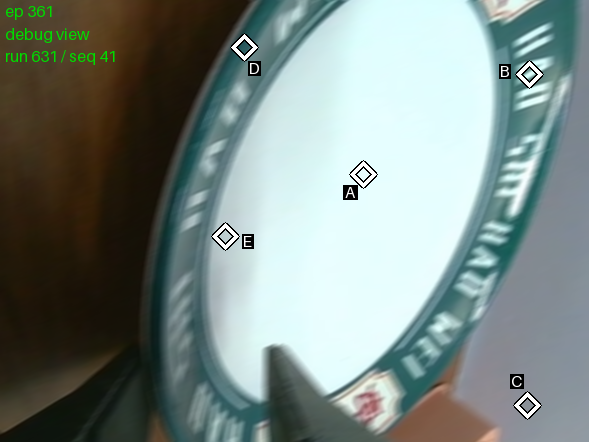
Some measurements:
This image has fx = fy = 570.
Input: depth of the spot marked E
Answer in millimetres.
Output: 151mm.
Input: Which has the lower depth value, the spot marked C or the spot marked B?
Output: The spot marked B.
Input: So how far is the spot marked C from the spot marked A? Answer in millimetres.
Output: 214mm.
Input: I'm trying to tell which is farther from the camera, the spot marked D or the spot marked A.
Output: The spot marked A.
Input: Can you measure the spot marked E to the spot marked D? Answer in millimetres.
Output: 56mm.
